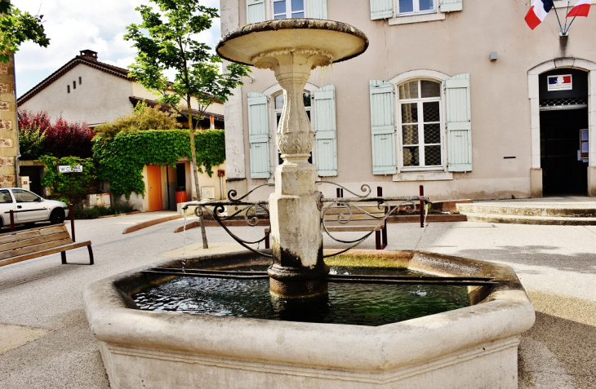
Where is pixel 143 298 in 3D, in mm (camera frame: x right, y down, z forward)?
(-1260, 851, 3934)

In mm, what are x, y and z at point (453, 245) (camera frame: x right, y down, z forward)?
(2318, 754, 7199)

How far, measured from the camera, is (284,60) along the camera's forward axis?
3.61 meters

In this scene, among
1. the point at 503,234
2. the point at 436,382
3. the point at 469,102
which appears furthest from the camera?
the point at 469,102

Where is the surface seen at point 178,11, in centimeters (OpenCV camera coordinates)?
(-201, -308, 811)

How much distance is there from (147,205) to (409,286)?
1576cm

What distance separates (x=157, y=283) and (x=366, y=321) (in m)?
2.06

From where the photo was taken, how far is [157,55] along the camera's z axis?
8438mm

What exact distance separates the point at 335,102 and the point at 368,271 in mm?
8278

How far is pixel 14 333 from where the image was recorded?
12.9 ft

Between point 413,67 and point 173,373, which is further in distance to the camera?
point 413,67

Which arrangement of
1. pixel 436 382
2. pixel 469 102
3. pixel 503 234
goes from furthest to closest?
pixel 469 102 → pixel 503 234 → pixel 436 382

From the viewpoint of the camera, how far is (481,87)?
1167cm

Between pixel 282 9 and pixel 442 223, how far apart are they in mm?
6962

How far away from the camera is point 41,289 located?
5.62 meters

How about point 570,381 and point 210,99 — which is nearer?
point 570,381

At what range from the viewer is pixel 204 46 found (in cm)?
848

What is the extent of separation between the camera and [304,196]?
11.4 feet

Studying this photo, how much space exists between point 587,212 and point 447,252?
392 cm

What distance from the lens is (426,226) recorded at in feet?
31.1

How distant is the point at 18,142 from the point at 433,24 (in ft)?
42.7

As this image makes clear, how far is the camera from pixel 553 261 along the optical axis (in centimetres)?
585

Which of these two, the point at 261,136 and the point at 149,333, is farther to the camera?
the point at 261,136
